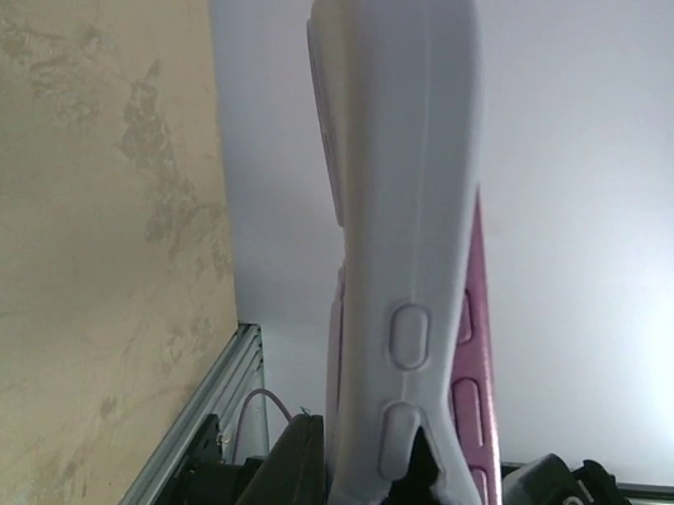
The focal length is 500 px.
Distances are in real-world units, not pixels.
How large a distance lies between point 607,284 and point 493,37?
39.0 centimetres

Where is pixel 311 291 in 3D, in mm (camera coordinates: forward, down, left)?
(782, 61, 40)

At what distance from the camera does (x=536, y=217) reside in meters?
0.70

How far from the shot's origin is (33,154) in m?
0.31

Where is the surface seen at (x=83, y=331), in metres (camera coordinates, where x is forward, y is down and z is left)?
(0.361, 0.058, 0.187)

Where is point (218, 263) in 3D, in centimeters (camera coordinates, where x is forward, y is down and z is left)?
(64.2, 1.4, 15.3)

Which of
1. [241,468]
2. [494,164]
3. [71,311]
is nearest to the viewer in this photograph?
[71,311]

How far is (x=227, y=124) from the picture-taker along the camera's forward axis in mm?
698

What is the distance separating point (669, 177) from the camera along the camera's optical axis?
0.67 metres

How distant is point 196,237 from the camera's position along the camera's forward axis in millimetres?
570

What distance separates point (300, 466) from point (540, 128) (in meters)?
0.68

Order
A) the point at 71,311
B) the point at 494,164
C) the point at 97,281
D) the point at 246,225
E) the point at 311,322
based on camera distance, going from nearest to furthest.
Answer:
1. the point at 71,311
2. the point at 97,281
3. the point at 494,164
4. the point at 246,225
5. the point at 311,322

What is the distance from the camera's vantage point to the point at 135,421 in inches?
17.16

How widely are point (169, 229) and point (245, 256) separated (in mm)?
269

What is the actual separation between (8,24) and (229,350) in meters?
0.49

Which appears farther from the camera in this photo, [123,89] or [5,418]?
[123,89]

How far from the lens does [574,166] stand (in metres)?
0.68

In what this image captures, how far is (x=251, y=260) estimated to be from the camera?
77.0 cm

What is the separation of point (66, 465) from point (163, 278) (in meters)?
0.19

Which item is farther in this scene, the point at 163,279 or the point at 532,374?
the point at 532,374

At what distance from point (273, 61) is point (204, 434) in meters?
0.48

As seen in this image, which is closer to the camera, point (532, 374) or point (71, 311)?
point (71, 311)

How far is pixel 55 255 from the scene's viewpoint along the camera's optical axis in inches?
13.03
